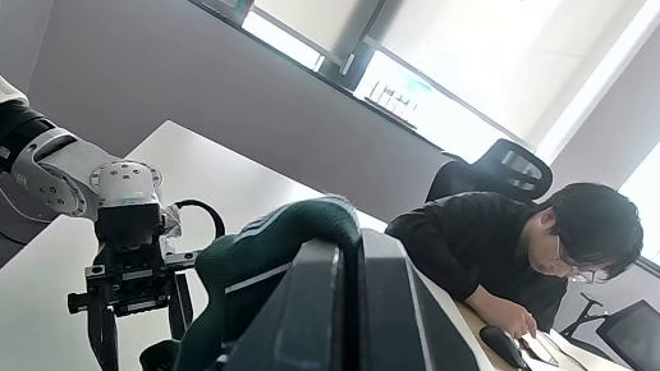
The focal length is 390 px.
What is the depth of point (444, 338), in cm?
6.7
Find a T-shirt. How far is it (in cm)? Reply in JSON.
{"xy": [459, 239], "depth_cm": 103.6}
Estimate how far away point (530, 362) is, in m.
0.83
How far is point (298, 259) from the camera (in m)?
0.09
